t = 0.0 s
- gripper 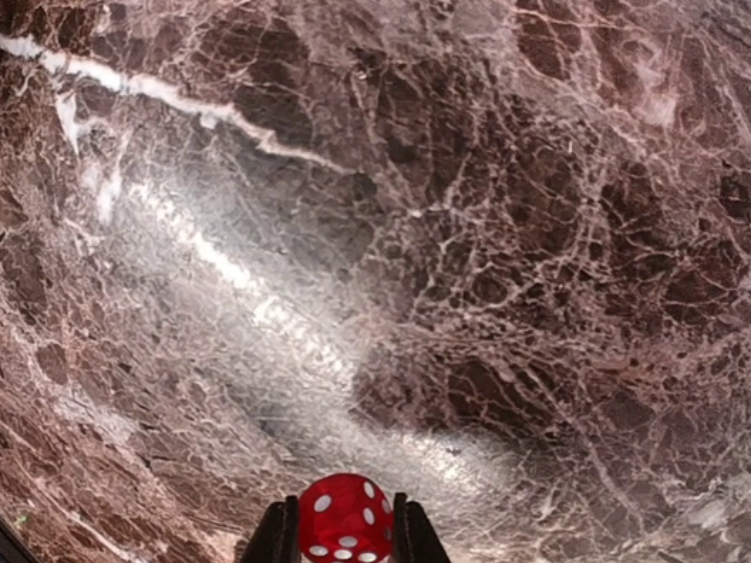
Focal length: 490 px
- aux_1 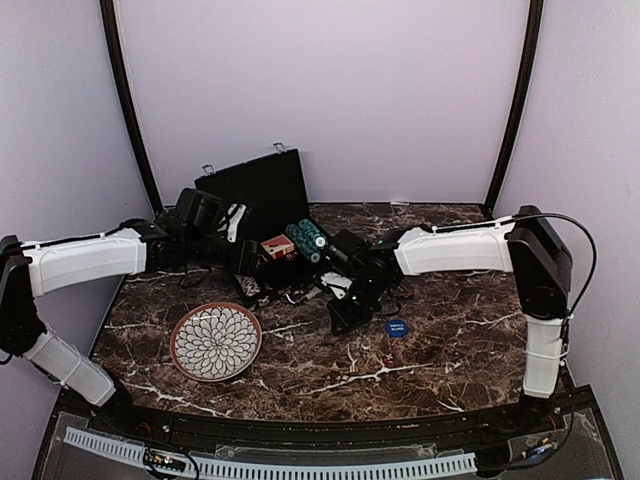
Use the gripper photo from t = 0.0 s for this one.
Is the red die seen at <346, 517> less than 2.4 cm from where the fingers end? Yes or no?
Yes.

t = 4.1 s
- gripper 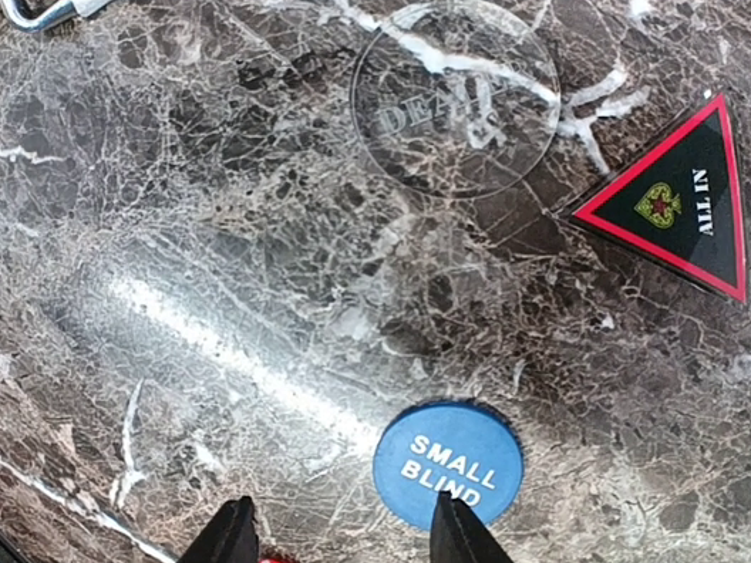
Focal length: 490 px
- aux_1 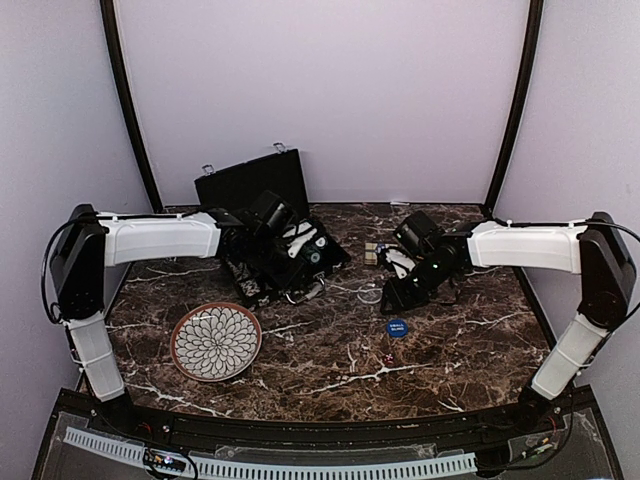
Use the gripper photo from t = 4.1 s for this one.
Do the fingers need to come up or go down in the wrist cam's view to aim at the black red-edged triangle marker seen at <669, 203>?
Up.

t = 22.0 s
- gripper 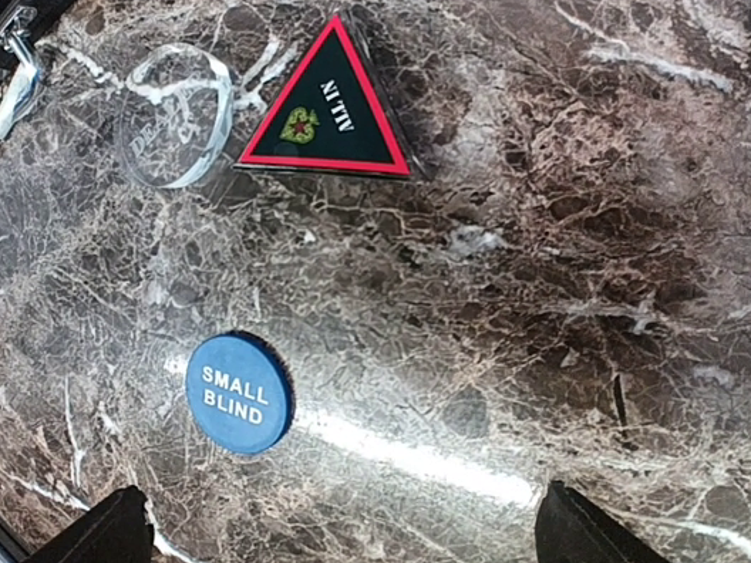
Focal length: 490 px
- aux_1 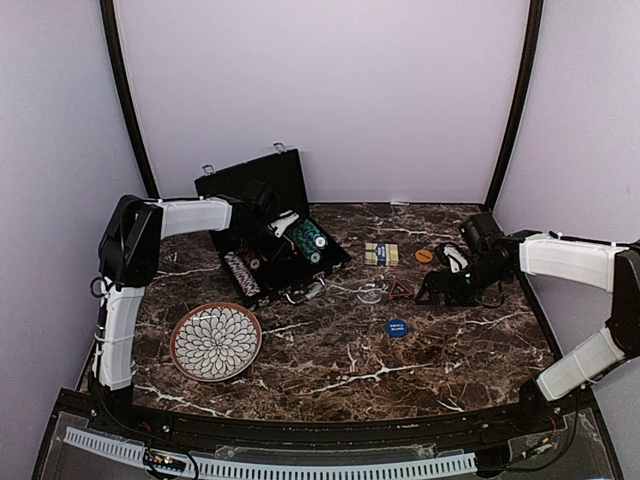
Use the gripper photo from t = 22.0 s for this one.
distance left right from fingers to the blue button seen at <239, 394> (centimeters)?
4.0 cm left.

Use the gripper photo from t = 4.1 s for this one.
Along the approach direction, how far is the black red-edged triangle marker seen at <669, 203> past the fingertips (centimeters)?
4.8 cm.

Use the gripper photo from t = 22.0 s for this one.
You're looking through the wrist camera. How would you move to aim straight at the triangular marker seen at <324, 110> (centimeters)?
0.6 cm left; 7.0 cm up.

